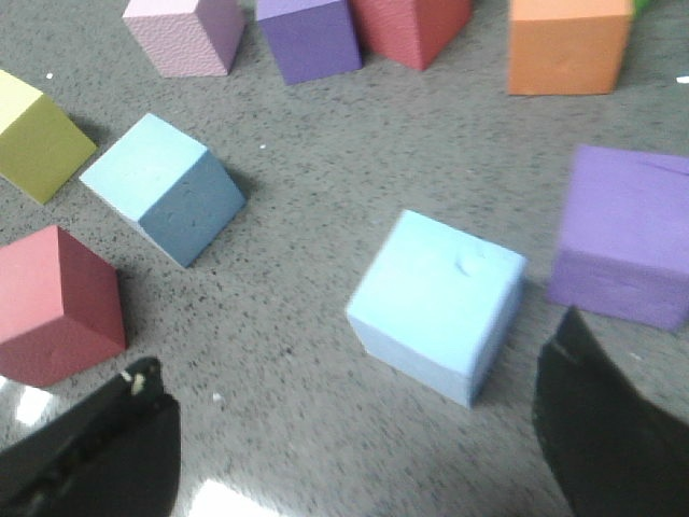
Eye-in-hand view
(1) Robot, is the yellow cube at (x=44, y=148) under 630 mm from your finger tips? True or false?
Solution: True
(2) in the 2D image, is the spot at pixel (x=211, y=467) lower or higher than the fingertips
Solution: Lower
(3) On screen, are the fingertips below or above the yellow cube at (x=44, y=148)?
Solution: Below
